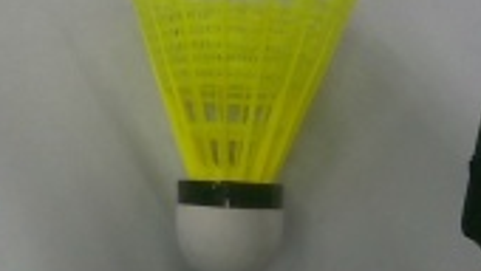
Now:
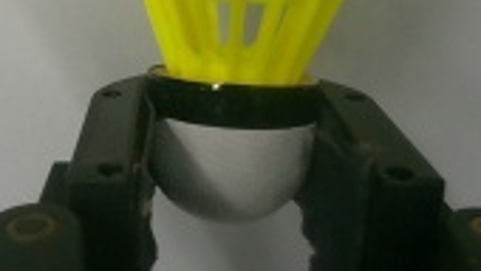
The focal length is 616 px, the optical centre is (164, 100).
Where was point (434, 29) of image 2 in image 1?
[366, 122]
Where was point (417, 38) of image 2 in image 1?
[354, 129]
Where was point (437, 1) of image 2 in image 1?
[365, 101]
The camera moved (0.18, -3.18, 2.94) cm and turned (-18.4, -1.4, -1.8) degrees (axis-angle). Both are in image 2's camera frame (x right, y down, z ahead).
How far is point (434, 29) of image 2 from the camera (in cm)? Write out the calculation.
Match in image 1: (366, 122)
Lens distortion: small
Without the rotation = (366, 122) rotated by (18.4, 1.4, 1.8) degrees = (394, -74)
Parallax in y = -74 − 29 = -103 px
Pixels from centre = -74 − 100 = -174 px
Depth = (focal length × move down − pixels from centre × move ahead) ÷ parallax = (616 × (-3.18) − (-174) × 2.94) ÷ (-103) = (-1958.88 − (-511.56)) ÷ (-103) = -1447.32 ÷ (-103) = 14.1 cm
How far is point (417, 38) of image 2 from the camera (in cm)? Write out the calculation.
Match in image 1: (354, 129)
Lens distortion: small
Without the rotation = (354, 129) rotated by (18.4, 1.4, 1.8) degrees = (380, -67)
Parallax in y = -67 − 38 = -105 px
Pixels from centre = -67 − 100 = -167 px
Depth = (focal length × move down − pixels from centre × move ahead) ÷ parallax = (616 × (-3.18) − (-167) × 2.94) ÷ (-105) = (-1958.88 − (-490.98)) ÷ (-105) = -1467.9 ÷ (-105) = 14.0 cm
